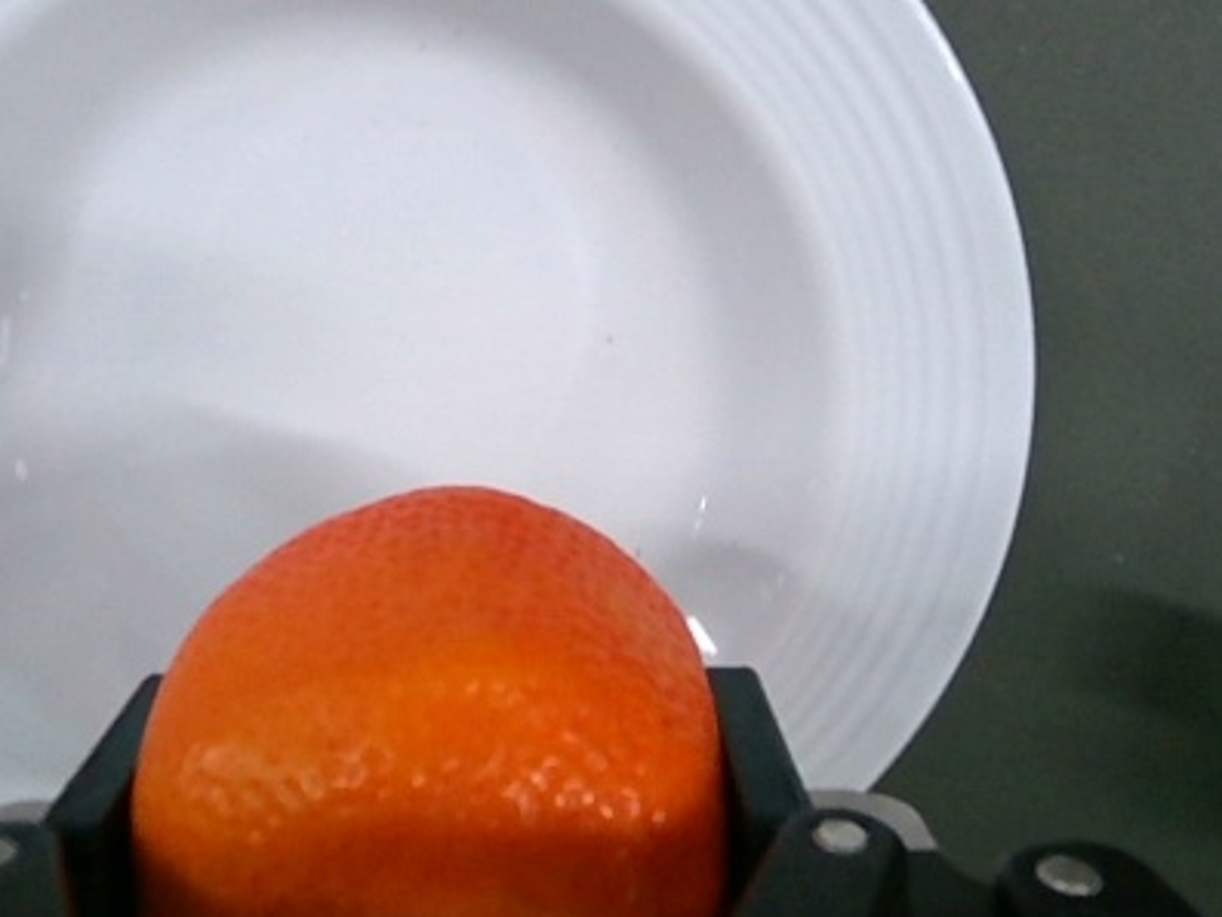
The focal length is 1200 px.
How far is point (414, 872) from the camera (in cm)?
10.8
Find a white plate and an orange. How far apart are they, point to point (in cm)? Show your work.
White plate: pixel (306, 103), depth ≈ 20.7 cm
Orange: pixel (429, 816), depth ≈ 10.8 cm
Offset across the image ≈ 8.8 cm
Depth offset = 20.7 - 10.8 = 9.9 cm
Straight-line distance = √(offset across the image² + depth offset²) = √(8.8² + 9.9²) = 13.2 cm
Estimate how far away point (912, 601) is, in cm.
20.1
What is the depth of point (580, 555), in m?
0.134
